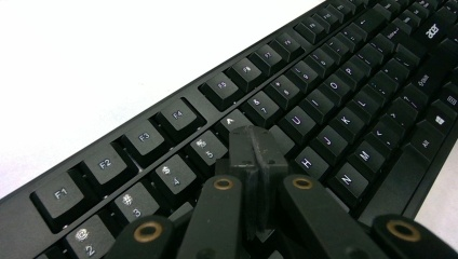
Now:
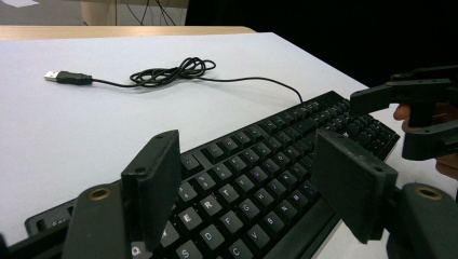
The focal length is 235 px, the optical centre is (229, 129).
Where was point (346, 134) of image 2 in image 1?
[434, 28]
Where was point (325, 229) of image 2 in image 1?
[412, 203]
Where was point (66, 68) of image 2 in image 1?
out of view
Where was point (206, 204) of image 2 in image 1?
hidden
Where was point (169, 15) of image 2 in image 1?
out of view
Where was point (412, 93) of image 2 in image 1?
out of view
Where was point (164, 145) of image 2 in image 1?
on the gripper
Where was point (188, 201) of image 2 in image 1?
[181, 191]
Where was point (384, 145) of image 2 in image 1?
out of view
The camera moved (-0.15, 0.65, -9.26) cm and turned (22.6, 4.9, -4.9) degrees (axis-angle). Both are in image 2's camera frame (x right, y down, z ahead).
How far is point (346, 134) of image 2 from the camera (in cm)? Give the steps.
Match in image 1: (434, 28)
Lens distortion: small
With the camera's turn undone = (434, 28) rotated by (-22.6, -4.9, 4.9) degrees = (392, 144)
Shift in x = 392 - 346 = 46 px
Pixels from centre = 392 - 229 = 163 px
Depth = (focal length * move right - pixels from centre * move ahead) / shift = (235 * (-0.15) - 163 * (-9.26)) / 46 = (-35.25 - (-1509.38)) / 46 = 1474.13 / 46 = 32.0 cm
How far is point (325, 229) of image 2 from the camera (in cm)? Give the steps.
Match in image 1: (412, 203)
Lens distortion: small
With the camera's turn undone = (412, 203) rotated by (-22.6, -4.9, 4.9) degrees = (409, 336)
Shift in y = 336 - 229 = 107 px
Pixels from centre = 336 - 129 = 207 px
Depth = (focal length * move down - pixels from centre * move ahead) / shift = (235 * 0.65 - 207 * (-9.26)) / 107 = (152.75 - (-1916.82)) / 107 = 2069.57 / 107 = 19.3 cm
